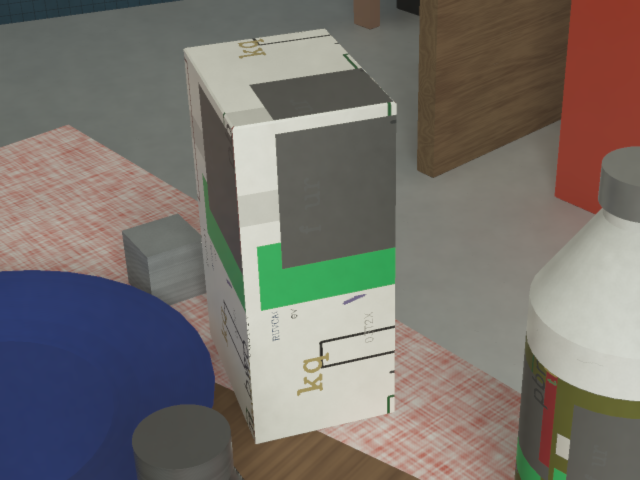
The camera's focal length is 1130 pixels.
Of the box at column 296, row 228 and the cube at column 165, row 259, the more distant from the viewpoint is the cube.
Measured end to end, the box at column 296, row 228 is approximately 181mm.
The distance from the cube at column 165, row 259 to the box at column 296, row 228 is 154mm.
